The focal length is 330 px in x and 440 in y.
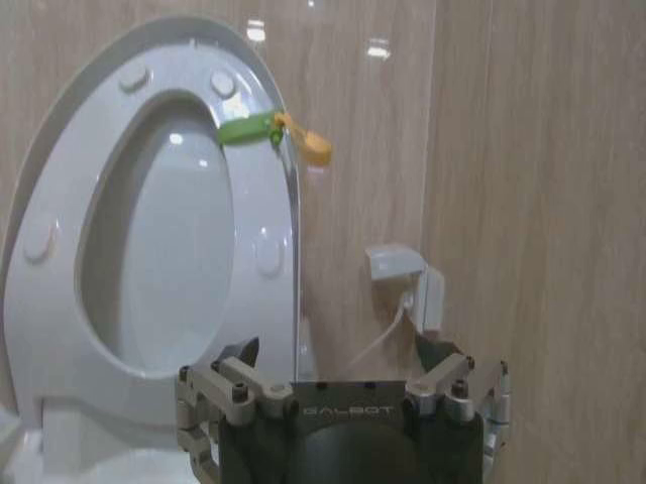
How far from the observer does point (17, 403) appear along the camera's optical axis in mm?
376

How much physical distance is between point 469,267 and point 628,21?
29.5cm

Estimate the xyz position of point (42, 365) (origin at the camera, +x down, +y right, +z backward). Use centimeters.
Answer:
(10.8, -34.5, -38.9)

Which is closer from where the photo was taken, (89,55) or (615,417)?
(615,417)

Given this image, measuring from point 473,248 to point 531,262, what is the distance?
131mm

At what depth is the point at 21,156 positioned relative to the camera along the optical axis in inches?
26.91

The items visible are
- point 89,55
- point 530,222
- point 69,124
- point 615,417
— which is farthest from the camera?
point 89,55

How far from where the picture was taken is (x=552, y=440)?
0.339 metres

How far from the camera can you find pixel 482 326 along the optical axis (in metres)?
0.479

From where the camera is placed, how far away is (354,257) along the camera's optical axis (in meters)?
0.737

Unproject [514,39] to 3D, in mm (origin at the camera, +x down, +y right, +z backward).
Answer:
(-219, 262, -454)

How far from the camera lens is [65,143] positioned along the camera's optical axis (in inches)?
17.86

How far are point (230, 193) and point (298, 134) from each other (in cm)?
11.3

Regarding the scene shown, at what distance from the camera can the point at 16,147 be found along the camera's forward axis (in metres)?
0.684

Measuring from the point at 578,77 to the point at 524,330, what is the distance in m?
0.218

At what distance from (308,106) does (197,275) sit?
1.323 ft

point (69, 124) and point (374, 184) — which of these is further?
point (374, 184)

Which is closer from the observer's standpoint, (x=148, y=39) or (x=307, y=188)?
(x=148, y=39)

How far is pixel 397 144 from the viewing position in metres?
0.737

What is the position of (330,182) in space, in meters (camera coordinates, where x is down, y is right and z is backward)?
(-0.110, 0.007, -0.736)

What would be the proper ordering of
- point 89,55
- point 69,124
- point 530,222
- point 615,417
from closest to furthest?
point 615,417 → point 530,222 → point 69,124 → point 89,55

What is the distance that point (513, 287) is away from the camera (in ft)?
1.375

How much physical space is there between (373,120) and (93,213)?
0.550 meters
